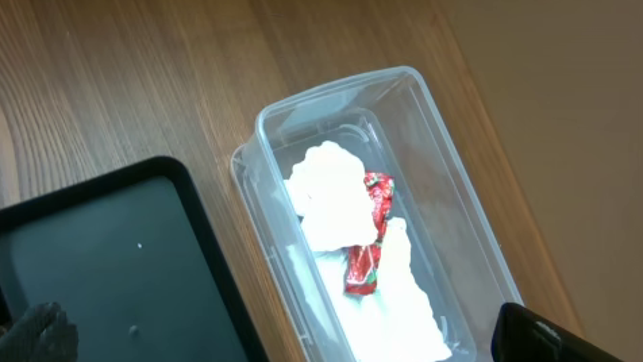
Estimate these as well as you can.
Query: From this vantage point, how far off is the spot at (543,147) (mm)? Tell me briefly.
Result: I'd say 568 millimeters.
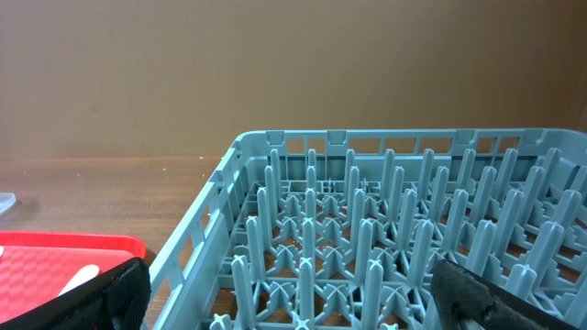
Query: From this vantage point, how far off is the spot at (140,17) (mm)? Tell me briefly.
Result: I'd say 540 millimeters.
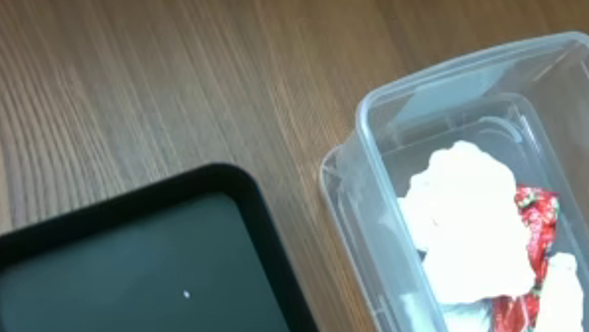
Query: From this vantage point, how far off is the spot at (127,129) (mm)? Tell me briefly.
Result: I'd say 445 millimeters.
